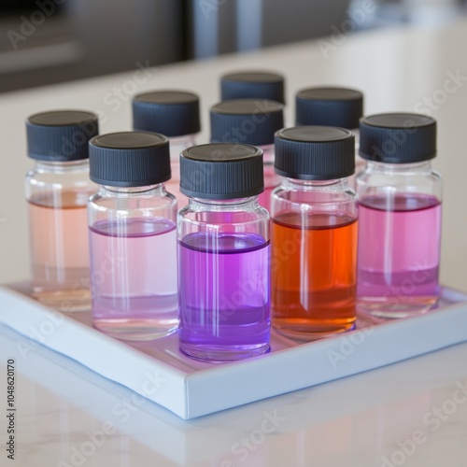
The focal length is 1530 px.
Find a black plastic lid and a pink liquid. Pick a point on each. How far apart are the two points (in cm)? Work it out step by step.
Black plastic lid: pixel (221, 171), depth ≈ 43.8 cm
Pink liquid: pixel (134, 277), depth ≈ 47.8 cm
Difference in the image plane ≈ 4.2 cm
Depth difference = 47.8 - 43.8 = 4.0 cm
Straight-line distance = sqrt(difference in the image plane^2 + depth difference^2) = sqrt(4.2^2 + 4.0^2) = 5.8 cm
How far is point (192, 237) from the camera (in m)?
0.454
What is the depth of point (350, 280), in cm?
47.7
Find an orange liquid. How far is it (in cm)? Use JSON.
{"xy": [313, 274], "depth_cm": 47.5}
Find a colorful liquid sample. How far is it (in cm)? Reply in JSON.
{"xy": [224, 295], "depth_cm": 45.4}
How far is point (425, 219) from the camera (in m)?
0.497
